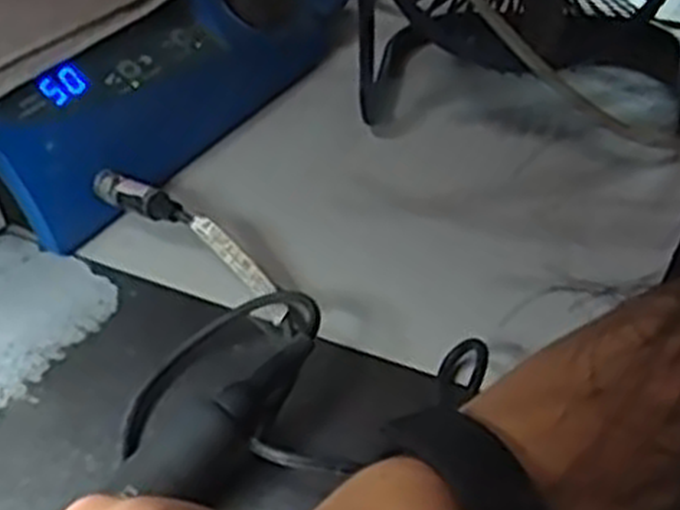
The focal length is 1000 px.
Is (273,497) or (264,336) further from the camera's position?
(264,336)

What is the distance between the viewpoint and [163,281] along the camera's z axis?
494 mm

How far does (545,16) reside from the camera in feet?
1.862

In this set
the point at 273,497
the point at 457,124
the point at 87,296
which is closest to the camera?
the point at 273,497

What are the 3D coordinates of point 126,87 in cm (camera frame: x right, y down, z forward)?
(-11.4, -9.0, 53.2)

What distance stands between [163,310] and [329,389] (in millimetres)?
97

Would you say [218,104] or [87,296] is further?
[218,104]

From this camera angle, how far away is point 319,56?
627mm

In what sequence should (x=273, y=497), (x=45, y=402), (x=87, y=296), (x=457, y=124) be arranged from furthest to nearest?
(x=457, y=124) → (x=87, y=296) → (x=45, y=402) → (x=273, y=497)

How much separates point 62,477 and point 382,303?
15.7cm

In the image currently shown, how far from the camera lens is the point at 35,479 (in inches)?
15.92

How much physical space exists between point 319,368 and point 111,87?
199 mm

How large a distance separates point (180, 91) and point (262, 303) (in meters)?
0.168

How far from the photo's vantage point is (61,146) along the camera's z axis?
49.8cm

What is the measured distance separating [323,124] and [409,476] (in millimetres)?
324

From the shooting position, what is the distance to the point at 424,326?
1.475 ft

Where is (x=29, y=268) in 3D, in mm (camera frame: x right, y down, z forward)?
(-156, 6, 509)

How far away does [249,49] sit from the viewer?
1.932 ft

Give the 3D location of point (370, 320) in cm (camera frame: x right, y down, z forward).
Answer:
(1.4, 3.0, 45.6)

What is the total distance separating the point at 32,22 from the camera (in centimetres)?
52.5

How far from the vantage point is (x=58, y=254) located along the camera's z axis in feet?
1.680

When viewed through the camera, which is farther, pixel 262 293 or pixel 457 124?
pixel 457 124

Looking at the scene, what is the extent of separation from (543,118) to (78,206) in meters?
0.257
